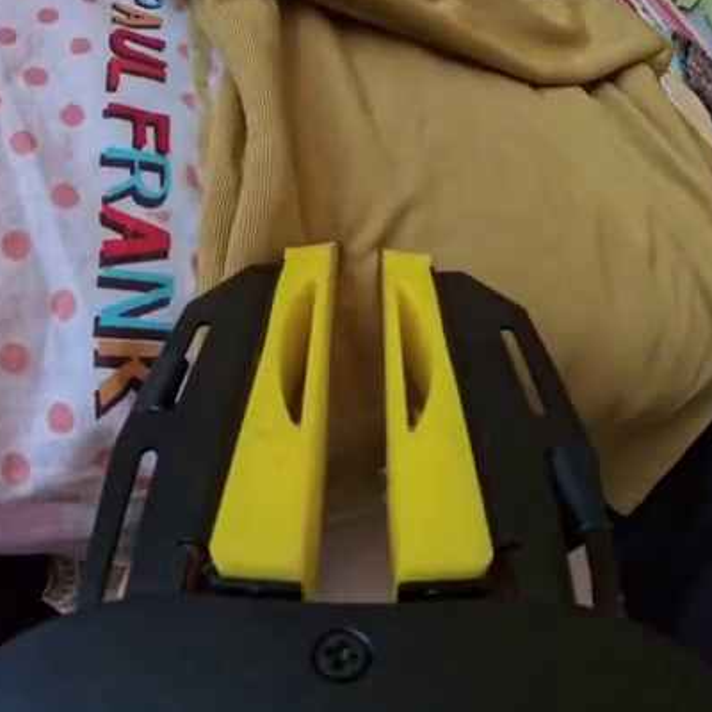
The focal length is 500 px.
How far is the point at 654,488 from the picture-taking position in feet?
1.457

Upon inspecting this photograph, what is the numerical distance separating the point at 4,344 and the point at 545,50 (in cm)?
38.4

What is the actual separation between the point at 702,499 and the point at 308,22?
1.635ft

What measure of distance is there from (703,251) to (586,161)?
129mm

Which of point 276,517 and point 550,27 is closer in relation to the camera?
point 276,517

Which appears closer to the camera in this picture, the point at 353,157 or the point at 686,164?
the point at 353,157

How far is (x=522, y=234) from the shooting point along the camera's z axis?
0.765 feet

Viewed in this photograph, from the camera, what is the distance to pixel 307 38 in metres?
0.208

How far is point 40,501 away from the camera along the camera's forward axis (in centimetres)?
14.6

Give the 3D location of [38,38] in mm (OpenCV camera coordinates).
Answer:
(-125, -116, 145)

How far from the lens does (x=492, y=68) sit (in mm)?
288

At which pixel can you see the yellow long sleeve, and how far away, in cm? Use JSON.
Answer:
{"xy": [447, 141], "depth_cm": 23.1}

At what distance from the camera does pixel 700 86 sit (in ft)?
2.249

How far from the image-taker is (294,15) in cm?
20.7

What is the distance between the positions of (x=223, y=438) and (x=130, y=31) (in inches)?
7.31

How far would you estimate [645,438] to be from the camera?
393mm

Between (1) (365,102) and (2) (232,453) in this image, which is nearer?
(2) (232,453)

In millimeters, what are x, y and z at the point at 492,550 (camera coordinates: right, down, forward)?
(19, 28, 69)
